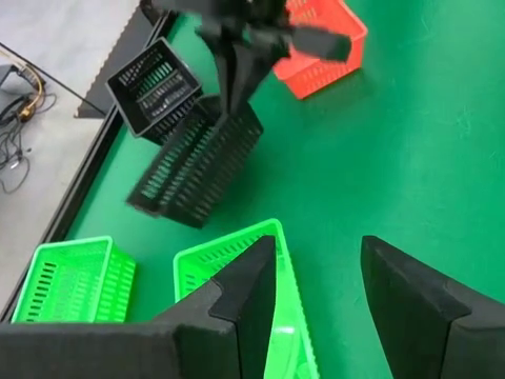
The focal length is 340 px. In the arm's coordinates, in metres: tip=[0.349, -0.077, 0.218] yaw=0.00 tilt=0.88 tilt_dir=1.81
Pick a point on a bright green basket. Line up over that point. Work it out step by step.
Bright green basket: at (203, 259)
Where the gripper would land: (373, 334)
Gap right in the image ≈ -0.161 m
Gap up in the image ≈ 0.074 m
Image right, in the arm's axes = (cos(yaw), sin(yaw)) = (cos(0.00), sin(0.00)) = (1.000, 0.000)
Image up, in the arm's axes = (-sin(yaw), cos(yaw)) = (0.000, 1.000)
Move = gap right × image right + gap up × image up = -0.161 × (1.000, 0.000) + 0.074 × (0.000, 1.000) = (-0.161, 0.074) m
Target = tip + move = (0.349, -0.077) + (-0.161, 0.074) = (0.188, -0.003) m
Distance to move = √((-0.161)² + 0.074²) = 0.177 m
Lined up before moving (within 0.02 m)? 0.177 ≥ 0.02, so no
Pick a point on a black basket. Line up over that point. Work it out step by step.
Black basket: at (177, 193)
Where the gripper would land: (373, 334)
Gap right in the image ≈ -0.174 m
Gap up in the image ≈ 0.131 m
Image right, in the arm's axes = (cos(yaw), sin(yaw)) = (cos(0.00), sin(0.00)) = (1.000, 0.000)
Image up, in the arm's axes = (-sin(yaw), cos(yaw)) = (0.000, 1.000)
Move = gap right × image right + gap up × image up = -0.174 × (1.000, 0.000) + 0.131 × (0.000, 1.000) = (-0.174, 0.131) m
Target = tip + move = (0.349, -0.077) + (-0.174, 0.131) = (0.175, 0.054) m
Distance to move = √((-0.174)² + 0.131²) = 0.218 m
Lined up before moving (within 0.02 m)? 0.218 ≥ 0.02, so no
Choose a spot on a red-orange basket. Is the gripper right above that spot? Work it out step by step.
Red-orange basket: at (303, 72)
Where the gripper would land: (373, 334)
Gap right in the image ≈ -0.043 m
Gap up in the image ≈ 0.284 m
Image right, in the arm's axes = (cos(yaw), sin(yaw)) = (cos(0.00), sin(0.00)) = (1.000, 0.000)
Image up, in the arm's axes = (-sin(yaw), cos(yaw)) = (0.000, 1.000)
Move = gap right × image right + gap up × image up = -0.043 × (1.000, 0.000) + 0.284 × (0.000, 1.000) = (-0.043, 0.284) m
Target = tip + move = (0.349, -0.077) + (-0.043, 0.284) = (0.306, 0.207) m
Distance to move = √((-0.043)² + 0.284²) = 0.287 m
Lined up (within 0.02 m)? 0.287 ≥ 0.02, so no
